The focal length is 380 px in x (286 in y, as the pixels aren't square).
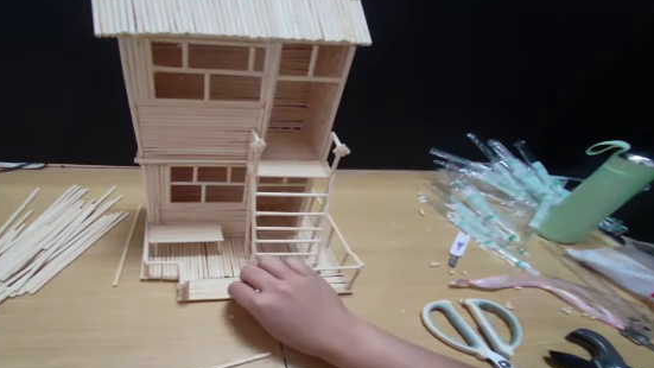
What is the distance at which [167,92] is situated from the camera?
0.423m

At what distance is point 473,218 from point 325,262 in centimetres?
28.2

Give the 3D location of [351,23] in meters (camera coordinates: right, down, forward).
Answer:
(0.014, -0.164, 0.360)

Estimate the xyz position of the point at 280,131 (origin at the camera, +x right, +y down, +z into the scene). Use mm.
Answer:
(-59, -82, 490)

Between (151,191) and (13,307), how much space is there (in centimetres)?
21.2

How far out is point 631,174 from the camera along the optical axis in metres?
0.567

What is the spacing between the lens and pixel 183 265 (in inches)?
16.05

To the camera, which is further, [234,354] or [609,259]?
[609,259]

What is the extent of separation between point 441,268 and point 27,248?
1.694 feet

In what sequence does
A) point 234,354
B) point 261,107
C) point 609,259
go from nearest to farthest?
1. point 234,354
2. point 261,107
3. point 609,259

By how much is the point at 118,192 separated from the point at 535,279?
0.603 meters

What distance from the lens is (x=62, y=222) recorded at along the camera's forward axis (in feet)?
1.451

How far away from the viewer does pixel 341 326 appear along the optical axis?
0.949ft

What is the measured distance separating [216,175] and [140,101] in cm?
12.1

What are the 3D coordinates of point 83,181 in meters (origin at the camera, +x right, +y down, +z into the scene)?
(-0.384, -0.012, 0.555)

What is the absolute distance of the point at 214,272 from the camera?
0.402m

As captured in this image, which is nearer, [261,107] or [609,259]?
[261,107]

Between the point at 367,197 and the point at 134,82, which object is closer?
the point at 134,82

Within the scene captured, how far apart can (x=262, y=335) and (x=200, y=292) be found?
0.092m

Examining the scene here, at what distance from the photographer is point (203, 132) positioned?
36.7cm

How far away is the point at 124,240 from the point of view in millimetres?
429

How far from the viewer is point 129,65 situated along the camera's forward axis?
1.023ft

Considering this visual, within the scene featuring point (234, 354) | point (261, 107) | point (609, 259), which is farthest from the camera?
point (609, 259)
